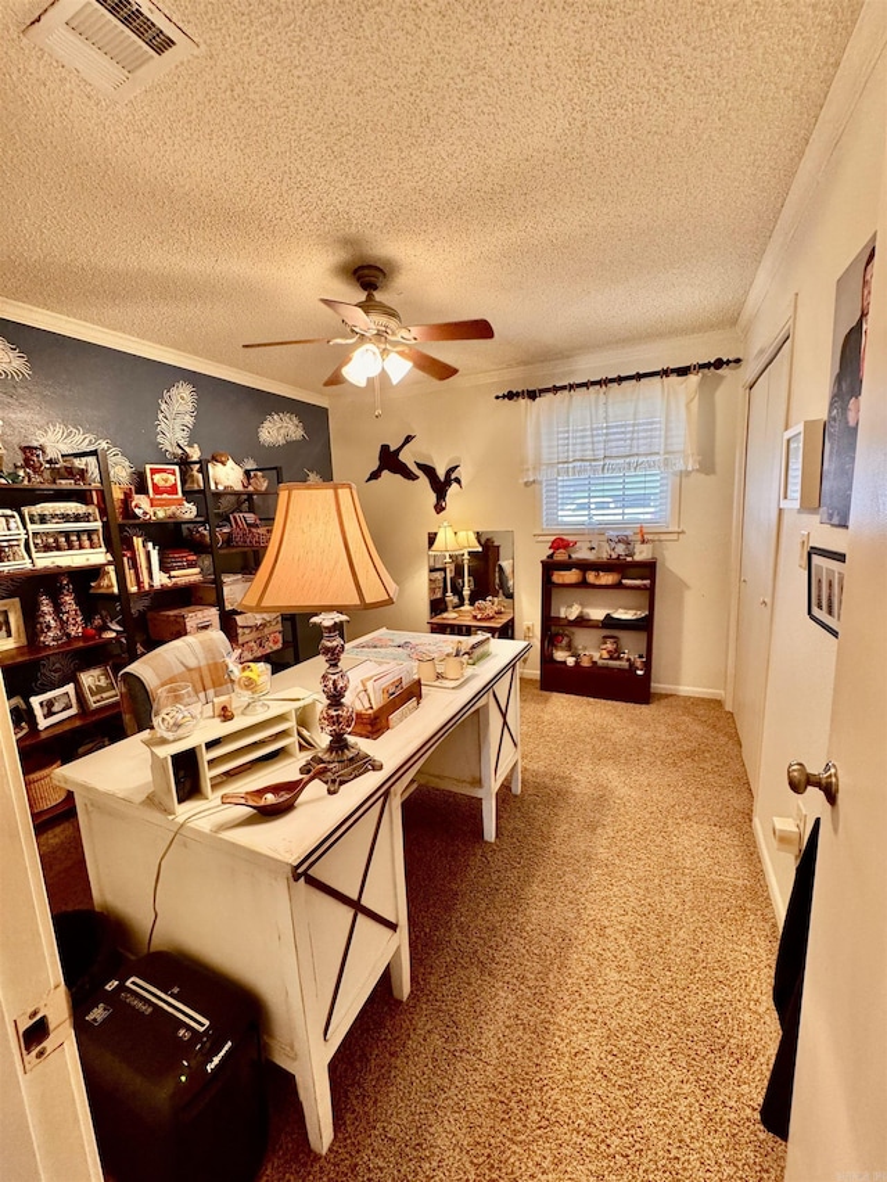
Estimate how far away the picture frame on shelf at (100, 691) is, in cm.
260.9
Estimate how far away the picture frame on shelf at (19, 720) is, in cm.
234.6
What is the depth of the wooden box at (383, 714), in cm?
143.2
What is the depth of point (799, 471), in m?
1.443
